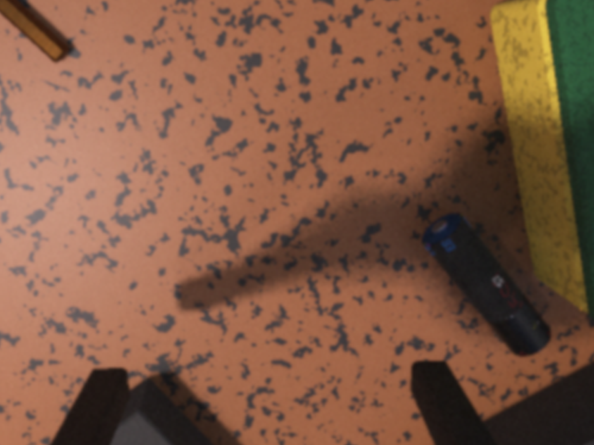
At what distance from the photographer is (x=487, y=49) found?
156 millimetres

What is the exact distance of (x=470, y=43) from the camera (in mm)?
155

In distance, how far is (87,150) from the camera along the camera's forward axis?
0.15 metres

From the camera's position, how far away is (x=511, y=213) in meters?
0.17

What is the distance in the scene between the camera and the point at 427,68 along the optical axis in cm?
15.6

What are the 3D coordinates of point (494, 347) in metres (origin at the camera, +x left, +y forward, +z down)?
(-0.066, 0.184, 0.042)

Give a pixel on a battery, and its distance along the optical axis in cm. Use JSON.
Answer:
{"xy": [486, 285], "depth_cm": 16.1}

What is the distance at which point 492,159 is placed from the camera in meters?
0.17

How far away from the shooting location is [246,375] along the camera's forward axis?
0.582ft

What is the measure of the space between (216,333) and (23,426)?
7.2 cm

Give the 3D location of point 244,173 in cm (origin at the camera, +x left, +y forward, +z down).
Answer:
(1.5, 15.8, -1.4)

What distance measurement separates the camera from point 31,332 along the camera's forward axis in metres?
0.17

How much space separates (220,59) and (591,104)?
0.304ft
